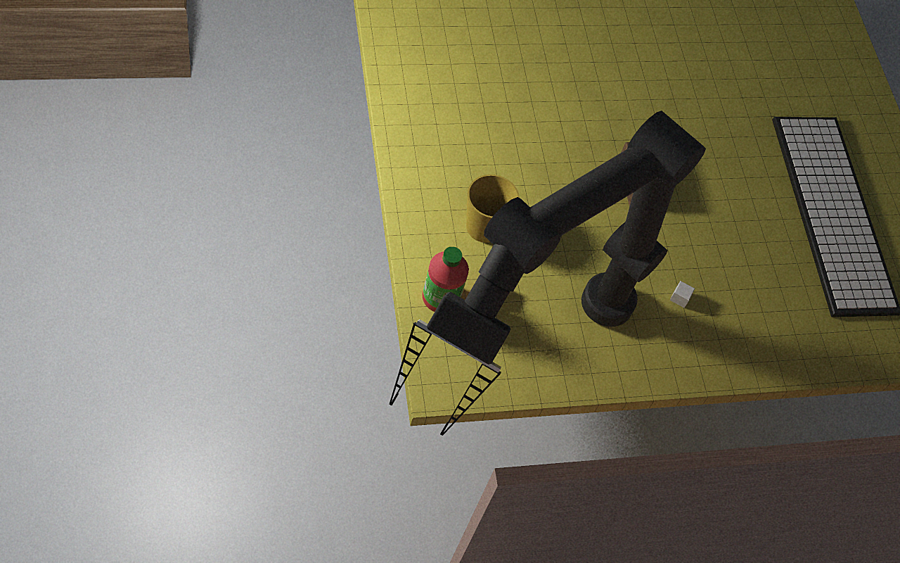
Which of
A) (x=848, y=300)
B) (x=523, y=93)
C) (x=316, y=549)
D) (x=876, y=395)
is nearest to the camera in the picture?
(x=848, y=300)

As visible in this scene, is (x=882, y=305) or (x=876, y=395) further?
(x=876, y=395)

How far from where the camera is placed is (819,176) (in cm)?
219.0

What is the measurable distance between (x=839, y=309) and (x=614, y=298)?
427mm

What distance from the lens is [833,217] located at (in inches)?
84.49

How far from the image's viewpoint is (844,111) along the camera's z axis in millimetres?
2306

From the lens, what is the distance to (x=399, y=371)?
5.142 ft

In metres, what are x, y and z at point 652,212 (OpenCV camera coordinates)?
(0.286, -0.098, 1.653)

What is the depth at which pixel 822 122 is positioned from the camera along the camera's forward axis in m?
2.260

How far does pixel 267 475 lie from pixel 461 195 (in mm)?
792

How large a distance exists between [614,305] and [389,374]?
2.636 ft

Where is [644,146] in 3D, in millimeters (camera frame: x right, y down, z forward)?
(251, -175, 1510)

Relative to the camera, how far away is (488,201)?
2.031 metres

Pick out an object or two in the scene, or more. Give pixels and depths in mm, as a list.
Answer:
- keyboard (835, 218): 2144 mm
- cup (487, 202): 2032 mm

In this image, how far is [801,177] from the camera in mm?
2182

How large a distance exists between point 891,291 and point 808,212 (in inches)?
7.91

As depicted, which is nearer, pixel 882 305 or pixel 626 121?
pixel 882 305

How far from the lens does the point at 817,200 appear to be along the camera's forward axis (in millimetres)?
2162
